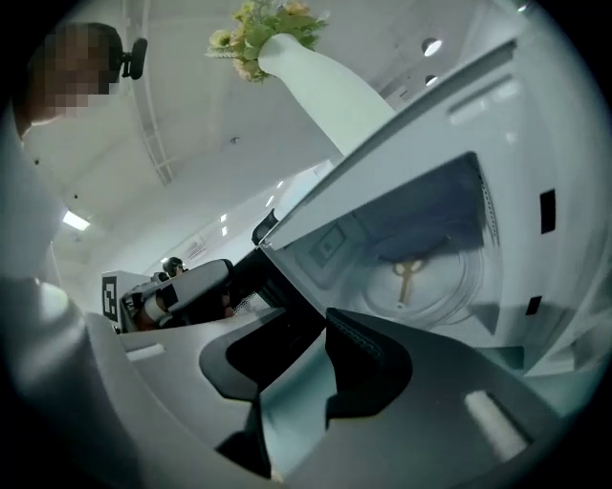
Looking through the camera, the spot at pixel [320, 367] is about 24.4 cm away.
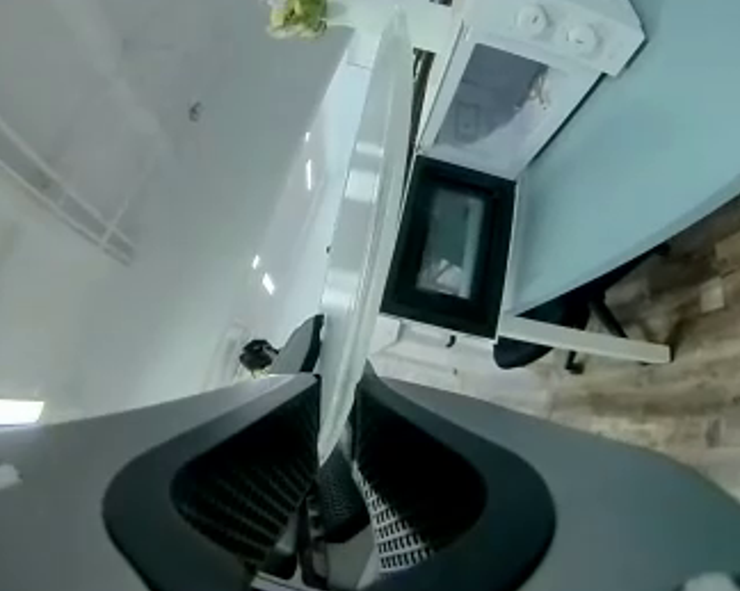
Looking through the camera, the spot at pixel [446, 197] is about 68.2 cm away.
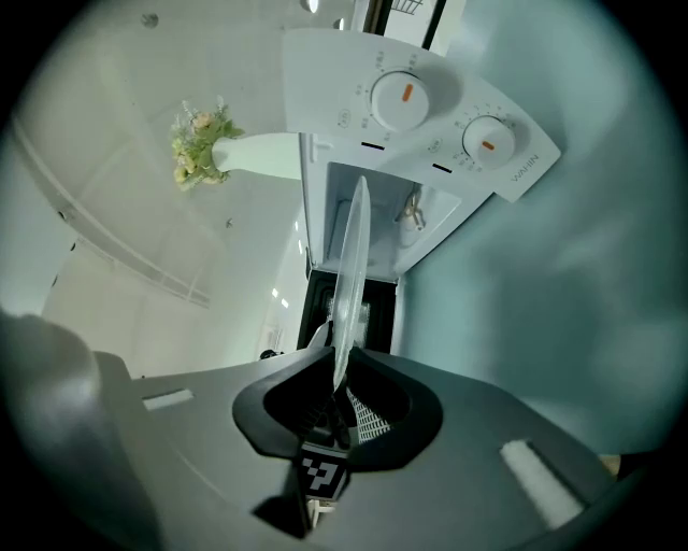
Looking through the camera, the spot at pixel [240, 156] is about 25.0 cm away.
